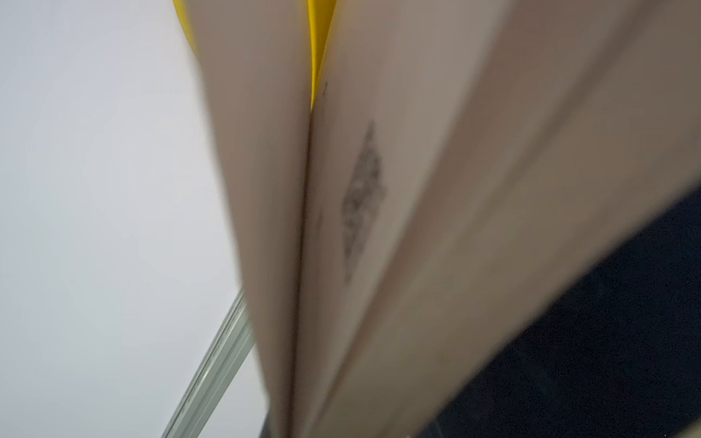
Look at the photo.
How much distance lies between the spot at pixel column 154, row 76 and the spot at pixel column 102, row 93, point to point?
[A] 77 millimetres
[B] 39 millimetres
B
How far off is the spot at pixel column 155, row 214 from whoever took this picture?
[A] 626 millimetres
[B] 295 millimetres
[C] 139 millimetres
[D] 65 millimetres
B
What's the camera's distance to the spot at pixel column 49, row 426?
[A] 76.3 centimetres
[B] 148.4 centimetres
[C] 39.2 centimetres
C
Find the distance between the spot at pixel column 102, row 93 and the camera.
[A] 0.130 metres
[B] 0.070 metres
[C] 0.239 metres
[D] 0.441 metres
C
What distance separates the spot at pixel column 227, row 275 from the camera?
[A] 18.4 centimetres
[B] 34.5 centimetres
B
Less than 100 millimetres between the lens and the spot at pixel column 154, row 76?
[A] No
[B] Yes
A
